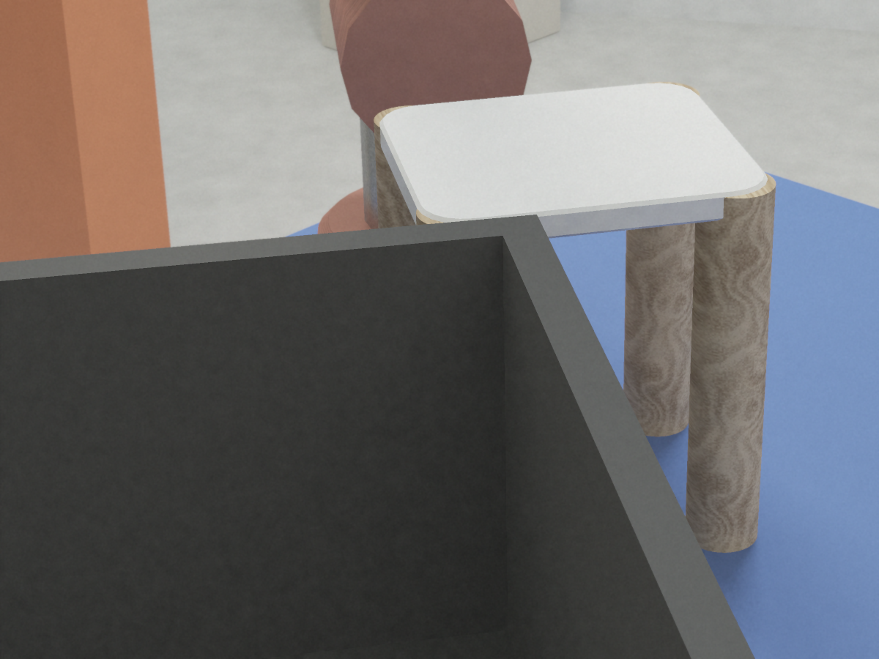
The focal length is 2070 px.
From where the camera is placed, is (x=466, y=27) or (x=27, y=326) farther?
(x=466, y=27)

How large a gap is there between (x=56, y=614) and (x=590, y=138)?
0.20 m

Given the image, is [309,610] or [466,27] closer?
[309,610]

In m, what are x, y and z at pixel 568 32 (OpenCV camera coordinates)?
(0.204, -0.472, 3.292)

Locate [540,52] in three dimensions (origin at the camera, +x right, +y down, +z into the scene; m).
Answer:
(0.156, -0.430, 3.214)

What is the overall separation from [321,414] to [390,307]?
0.03 meters

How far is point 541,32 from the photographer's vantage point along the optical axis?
3.26 metres

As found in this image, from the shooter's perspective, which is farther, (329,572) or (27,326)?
(329,572)

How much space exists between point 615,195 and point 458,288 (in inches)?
2.36

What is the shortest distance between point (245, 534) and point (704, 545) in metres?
0.14

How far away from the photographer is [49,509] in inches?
20.43

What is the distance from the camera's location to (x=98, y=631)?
0.54 metres

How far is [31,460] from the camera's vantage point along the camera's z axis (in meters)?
0.51

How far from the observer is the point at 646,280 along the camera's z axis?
629 millimetres

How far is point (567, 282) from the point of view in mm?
481

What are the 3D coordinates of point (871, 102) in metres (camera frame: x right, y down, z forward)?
(0.623, -0.328, 2.991)

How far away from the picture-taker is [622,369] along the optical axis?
27.28 inches

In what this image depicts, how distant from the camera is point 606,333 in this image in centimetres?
71.6

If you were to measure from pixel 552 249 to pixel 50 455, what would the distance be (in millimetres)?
134

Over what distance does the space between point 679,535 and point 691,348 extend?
7.65 inches

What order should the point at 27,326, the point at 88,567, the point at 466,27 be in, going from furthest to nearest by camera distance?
1. the point at 466,27
2. the point at 88,567
3. the point at 27,326

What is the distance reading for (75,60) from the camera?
1957 mm

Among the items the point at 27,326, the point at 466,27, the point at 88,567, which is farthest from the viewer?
the point at 466,27
